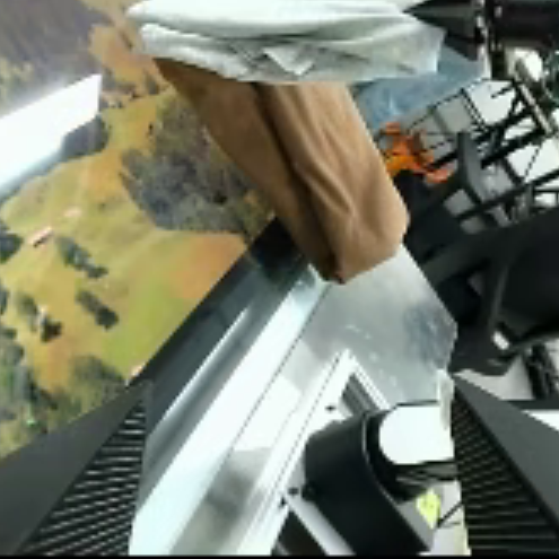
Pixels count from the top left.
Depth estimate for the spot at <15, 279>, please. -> 62.6 cm
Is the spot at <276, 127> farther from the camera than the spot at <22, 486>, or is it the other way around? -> The spot at <276, 127>
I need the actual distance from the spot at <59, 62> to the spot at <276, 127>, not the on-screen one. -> 25.0 cm
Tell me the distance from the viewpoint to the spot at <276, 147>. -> 92.0 cm
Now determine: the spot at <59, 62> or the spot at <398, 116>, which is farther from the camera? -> The spot at <398, 116>
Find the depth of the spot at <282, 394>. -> 82.2 cm
